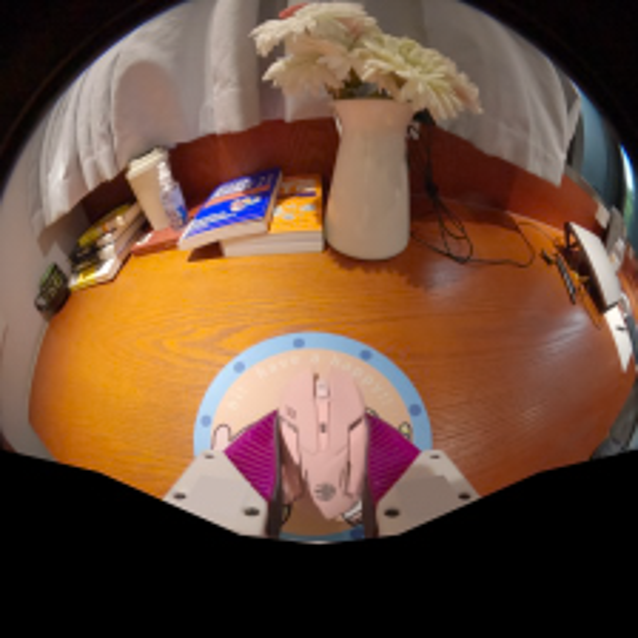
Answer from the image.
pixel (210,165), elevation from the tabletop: 0.094 meters
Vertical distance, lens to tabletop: 0.222 meters
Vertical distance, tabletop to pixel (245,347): 0.000 meters
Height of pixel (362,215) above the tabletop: 0.065 meters
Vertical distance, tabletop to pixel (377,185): 0.105 meters
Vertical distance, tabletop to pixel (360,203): 0.080 meters
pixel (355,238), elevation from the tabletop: 0.033 meters
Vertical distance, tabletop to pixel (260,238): 0.030 meters
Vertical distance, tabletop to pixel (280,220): 0.037 meters
